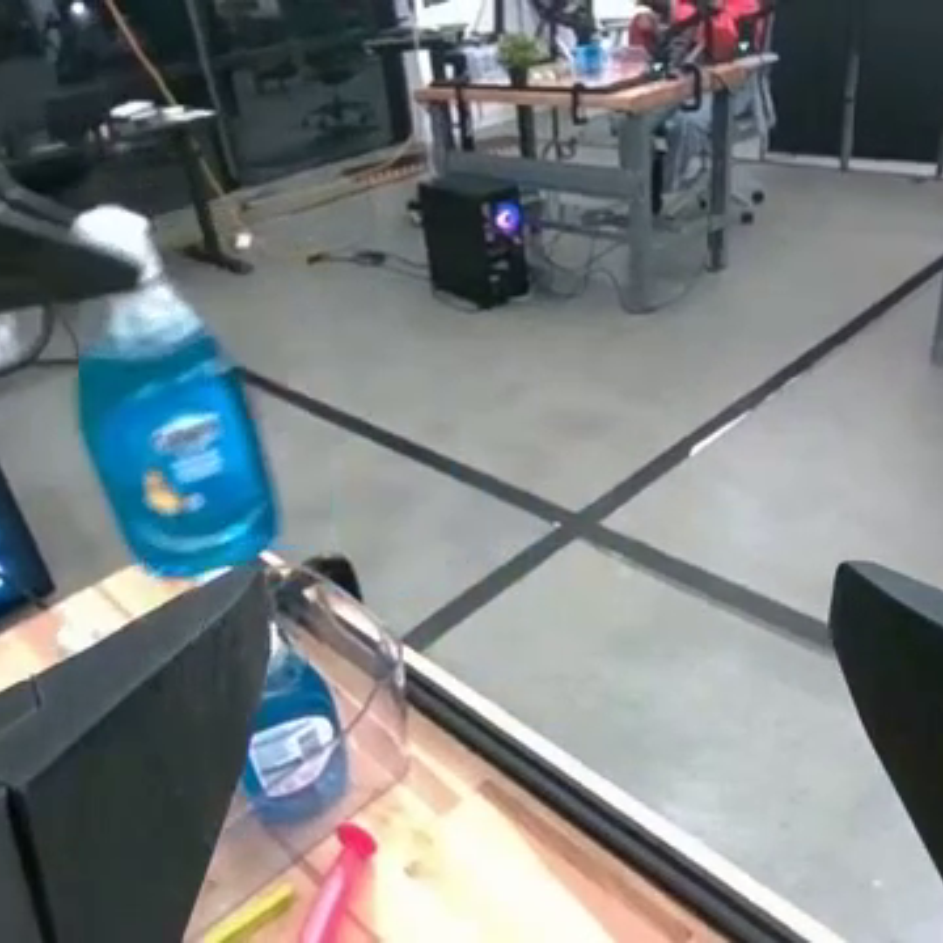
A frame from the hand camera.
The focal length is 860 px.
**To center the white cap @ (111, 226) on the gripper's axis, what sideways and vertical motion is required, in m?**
left: 0.162 m, up: 0.025 m

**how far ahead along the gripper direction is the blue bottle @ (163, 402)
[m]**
0.246 m

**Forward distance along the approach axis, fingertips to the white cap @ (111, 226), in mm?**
252 mm

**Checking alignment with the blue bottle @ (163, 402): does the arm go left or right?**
left

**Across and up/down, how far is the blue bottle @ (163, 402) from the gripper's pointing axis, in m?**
left: 0.148 m, down: 0.045 m

